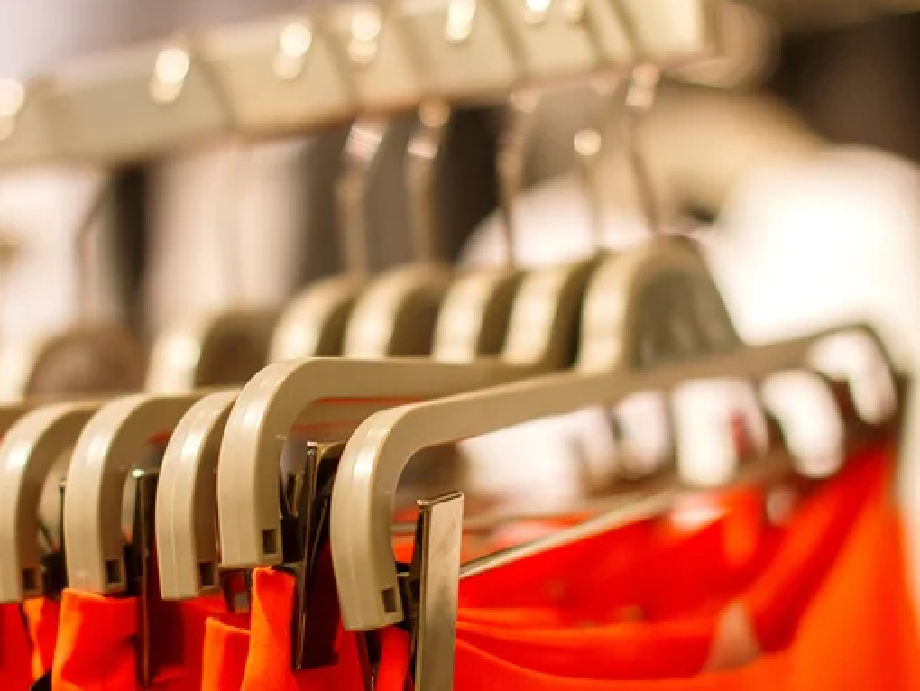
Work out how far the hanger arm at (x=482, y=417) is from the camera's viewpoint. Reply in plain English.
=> Maybe 72.8 cm.
